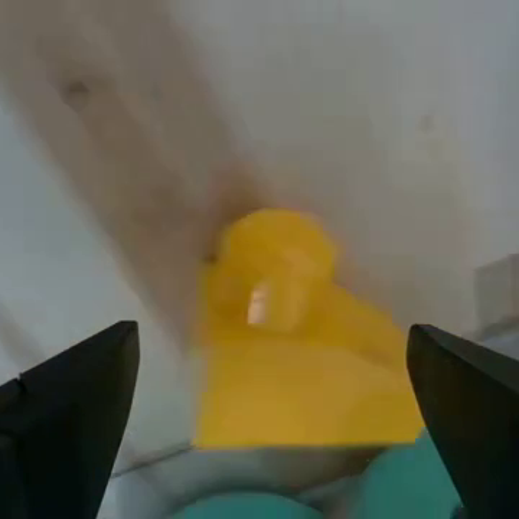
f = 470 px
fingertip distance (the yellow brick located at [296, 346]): 0.2 inches
